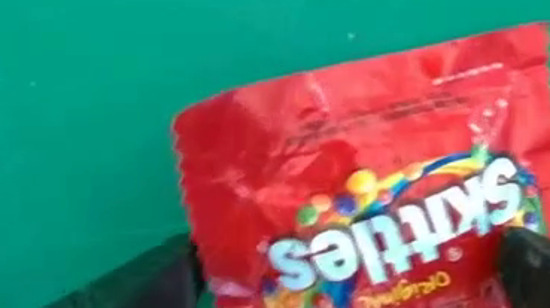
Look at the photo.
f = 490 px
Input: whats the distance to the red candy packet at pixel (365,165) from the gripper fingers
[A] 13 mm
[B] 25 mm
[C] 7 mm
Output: B
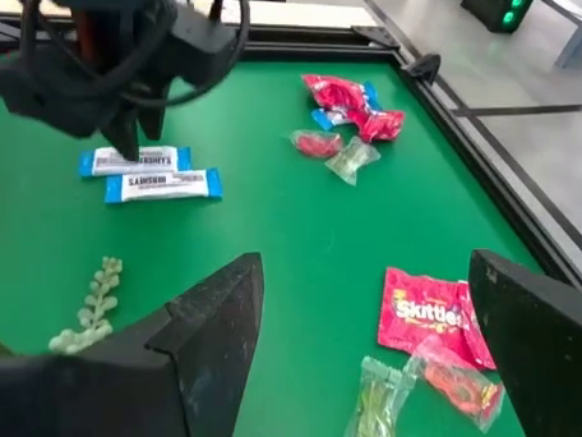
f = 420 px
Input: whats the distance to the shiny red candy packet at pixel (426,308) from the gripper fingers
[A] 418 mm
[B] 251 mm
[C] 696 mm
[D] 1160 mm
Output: B
